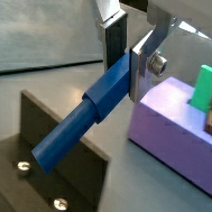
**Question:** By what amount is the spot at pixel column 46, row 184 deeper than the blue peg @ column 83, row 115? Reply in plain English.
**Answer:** Something like 0.057m.

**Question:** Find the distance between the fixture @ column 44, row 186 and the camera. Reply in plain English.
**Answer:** About 0.168m from the camera.

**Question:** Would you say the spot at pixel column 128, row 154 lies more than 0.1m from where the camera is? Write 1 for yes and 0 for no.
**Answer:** 1

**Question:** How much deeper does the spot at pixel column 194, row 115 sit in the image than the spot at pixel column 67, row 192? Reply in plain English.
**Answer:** Depth difference is 0.104m.

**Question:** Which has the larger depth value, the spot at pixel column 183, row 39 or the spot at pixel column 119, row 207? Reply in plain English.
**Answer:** The spot at pixel column 183, row 39, I'd say.

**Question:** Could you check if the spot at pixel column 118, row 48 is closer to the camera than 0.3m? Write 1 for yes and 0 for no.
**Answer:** 1

